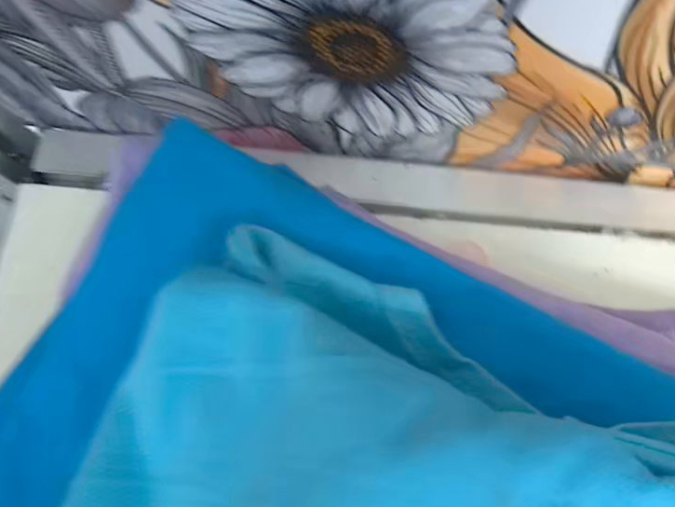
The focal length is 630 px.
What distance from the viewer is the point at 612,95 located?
246 mm

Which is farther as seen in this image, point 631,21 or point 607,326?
point 607,326

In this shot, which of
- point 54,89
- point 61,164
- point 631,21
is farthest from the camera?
point 61,164

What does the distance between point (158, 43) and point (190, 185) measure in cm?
6.4

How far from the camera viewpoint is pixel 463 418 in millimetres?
188

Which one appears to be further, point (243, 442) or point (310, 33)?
point (310, 33)

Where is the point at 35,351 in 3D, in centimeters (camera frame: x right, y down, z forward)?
(-10.1, 3.4, 26.6)

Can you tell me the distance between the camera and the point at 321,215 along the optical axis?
25.6cm

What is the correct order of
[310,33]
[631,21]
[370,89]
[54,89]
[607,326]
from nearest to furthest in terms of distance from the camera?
[631,21] < [607,326] < [310,33] < [370,89] < [54,89]

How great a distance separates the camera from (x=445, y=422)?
0.189 m

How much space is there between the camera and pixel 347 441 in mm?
205

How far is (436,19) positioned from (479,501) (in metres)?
0.159

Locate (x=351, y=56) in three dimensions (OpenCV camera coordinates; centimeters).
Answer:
(0.9, -7.3, 26.7)

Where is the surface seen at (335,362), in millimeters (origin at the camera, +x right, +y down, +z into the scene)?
(1, 33, 214)

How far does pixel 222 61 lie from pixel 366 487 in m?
0.178

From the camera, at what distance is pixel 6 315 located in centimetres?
32.1

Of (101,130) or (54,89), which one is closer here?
(54,89)

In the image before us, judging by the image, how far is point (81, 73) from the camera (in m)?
0.326

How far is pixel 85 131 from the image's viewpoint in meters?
0.368

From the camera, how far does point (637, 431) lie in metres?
0.195

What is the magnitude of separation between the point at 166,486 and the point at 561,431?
0.408 feet

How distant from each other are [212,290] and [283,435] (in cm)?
4.9

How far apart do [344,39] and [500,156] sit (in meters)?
0.094
